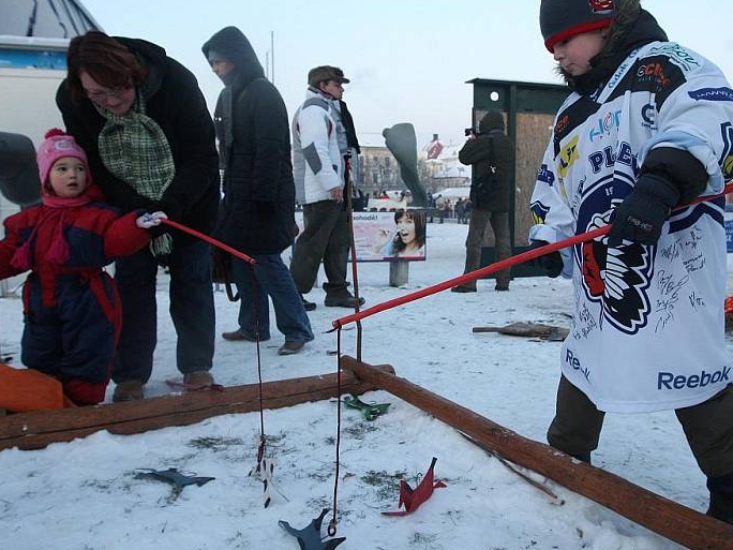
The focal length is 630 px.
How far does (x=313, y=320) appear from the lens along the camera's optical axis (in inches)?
200

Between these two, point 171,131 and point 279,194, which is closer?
point 171,131

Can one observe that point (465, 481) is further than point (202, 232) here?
No

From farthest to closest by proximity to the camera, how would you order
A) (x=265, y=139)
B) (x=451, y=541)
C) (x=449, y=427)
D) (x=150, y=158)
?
(x=265, y=139)
(x=150, y=158)
(x=449, y=427)
(x=451, y=541)

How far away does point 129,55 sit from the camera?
8.67 ft

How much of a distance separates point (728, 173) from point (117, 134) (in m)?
2.40

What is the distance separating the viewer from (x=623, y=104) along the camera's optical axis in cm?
170

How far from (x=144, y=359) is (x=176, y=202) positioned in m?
0.79

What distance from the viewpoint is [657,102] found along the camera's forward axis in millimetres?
1609

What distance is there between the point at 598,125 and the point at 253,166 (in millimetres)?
2371

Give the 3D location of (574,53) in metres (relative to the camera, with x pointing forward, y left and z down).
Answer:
(1.85, -0.62, -0.66)

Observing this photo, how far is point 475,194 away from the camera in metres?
6.65

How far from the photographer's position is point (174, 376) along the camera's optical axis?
3501 mm

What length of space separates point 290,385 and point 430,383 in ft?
2.76

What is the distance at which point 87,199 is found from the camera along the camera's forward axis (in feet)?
8.99

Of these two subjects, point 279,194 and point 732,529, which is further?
point 279,194

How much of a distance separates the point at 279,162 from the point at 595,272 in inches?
90.4

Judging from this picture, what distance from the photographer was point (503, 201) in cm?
660

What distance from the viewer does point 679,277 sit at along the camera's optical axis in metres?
1.63

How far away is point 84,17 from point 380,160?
215ft

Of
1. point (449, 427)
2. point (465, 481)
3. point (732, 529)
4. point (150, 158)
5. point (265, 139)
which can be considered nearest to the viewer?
point (732, 529)

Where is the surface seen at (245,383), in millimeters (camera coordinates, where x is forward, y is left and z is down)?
(3356, 636, 571)

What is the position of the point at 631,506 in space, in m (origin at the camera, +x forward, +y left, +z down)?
(1.61, -0.68, 0.59)
